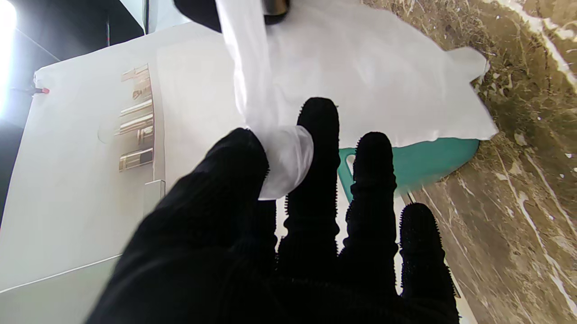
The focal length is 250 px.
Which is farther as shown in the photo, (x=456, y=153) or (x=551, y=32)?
(x=456, y=153)

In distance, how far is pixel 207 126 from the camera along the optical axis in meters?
0.83

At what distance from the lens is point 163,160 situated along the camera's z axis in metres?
0.80

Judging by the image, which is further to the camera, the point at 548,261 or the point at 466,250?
the point at 466,250

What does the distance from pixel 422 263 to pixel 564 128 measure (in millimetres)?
188

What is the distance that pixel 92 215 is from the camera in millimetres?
770

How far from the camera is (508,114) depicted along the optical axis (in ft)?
0.78

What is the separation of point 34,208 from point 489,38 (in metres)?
1.24

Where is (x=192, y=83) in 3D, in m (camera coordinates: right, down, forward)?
(-0.372, -0.307, 0.916)

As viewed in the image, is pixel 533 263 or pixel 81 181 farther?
pixel 81 181

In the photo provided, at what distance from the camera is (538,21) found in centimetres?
18.5

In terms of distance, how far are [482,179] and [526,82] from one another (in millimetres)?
134

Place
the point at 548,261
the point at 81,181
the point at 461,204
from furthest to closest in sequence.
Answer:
the point at 81,181 → the point at 461,204 → the point at 548,261

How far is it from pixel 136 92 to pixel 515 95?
110.3 centimetres

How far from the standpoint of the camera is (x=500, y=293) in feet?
1.11

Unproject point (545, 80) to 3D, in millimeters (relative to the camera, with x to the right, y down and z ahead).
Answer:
(206, -70, 195)

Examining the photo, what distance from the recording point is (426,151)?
0.894 ft

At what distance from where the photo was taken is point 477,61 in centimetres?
24.9

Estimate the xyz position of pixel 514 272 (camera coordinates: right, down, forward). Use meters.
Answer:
(0.274, 0.132, 0.299)

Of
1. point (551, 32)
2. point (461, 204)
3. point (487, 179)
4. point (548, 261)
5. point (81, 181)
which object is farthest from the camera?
point (81, 181)

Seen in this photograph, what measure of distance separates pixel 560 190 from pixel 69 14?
333.8 centimetres

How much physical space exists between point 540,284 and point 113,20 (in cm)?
355.5

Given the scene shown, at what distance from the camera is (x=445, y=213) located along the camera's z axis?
42.1cm
